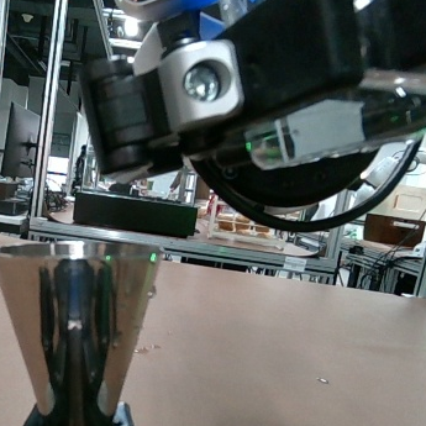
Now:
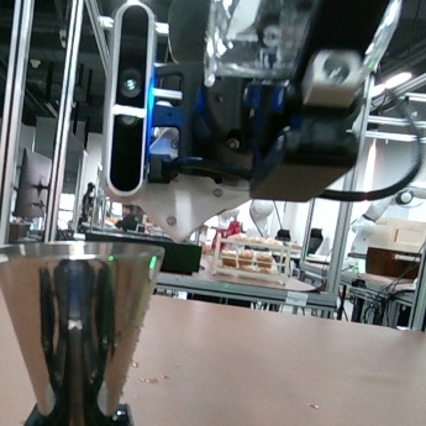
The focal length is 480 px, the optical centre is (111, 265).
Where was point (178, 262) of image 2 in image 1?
[172, 225]
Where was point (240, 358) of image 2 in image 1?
[237, 325]
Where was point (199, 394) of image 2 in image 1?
[192, 365]
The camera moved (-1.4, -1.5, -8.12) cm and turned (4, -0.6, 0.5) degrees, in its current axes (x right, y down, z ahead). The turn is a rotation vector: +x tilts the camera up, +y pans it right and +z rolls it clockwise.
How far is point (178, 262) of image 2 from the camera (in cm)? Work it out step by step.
In image 1: (172, 225)
Lens distortion: small
With the camera's turn undone = (172, 225) rotated by (-4, 0.6, -0.5) degrees = (177, 258)
Disparity in y = 258 - 262 = -4 px, too small to triangulate
Estimated depth ≈ 204.8 cm
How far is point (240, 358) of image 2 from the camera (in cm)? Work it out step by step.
In image 1: (237, 325)
Lens distortion: small
With the camera's turn undone = (237, 325) rotated by (-4, 0.6, -0.5) degrees = (245, 358)
Disparity in x = 245 - 240 = 5 px, too small to triangulate
Estimated depth ≈ 79.1 cm
